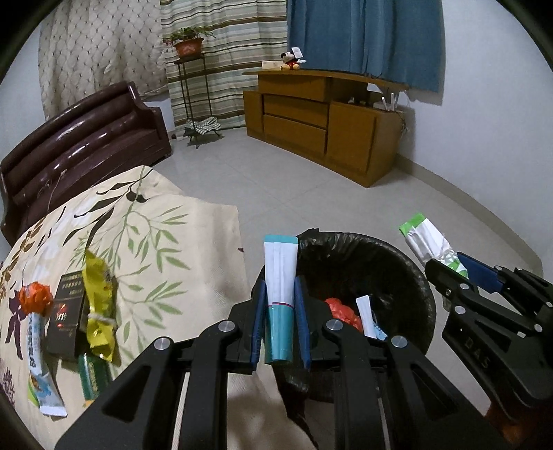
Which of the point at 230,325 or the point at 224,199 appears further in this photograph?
the point at 224,199

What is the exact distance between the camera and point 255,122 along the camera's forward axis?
1.752 metres

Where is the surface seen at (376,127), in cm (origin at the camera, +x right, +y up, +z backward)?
(53.2, 57.7, -97.1)

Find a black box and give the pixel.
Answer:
(67, 312)

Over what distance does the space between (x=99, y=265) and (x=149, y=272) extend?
0.048 meters

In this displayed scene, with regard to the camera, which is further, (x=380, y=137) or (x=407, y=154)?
(x=407, y=154)

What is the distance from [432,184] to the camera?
128.6 cm

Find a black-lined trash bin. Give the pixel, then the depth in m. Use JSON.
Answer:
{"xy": [408, 263], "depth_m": 0.266}

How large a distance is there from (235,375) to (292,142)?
1651mm

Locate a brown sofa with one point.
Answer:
[83, 145]

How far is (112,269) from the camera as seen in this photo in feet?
0.515

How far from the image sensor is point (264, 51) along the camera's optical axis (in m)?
1.572

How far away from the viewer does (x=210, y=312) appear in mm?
135

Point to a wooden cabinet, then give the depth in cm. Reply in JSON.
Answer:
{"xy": [321, 121], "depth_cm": 122.6}

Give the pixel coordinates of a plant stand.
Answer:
(189,59)

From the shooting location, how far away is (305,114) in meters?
1.296

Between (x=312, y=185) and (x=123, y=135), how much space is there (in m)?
1.935

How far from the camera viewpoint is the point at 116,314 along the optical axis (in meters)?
0.125

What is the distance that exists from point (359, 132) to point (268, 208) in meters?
0.689

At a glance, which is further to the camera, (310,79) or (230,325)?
(310,79)

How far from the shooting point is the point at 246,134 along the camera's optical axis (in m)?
2.023

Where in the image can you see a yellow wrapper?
(99, 298)

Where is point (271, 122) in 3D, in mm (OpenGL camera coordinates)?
(-70, 920, -1597)
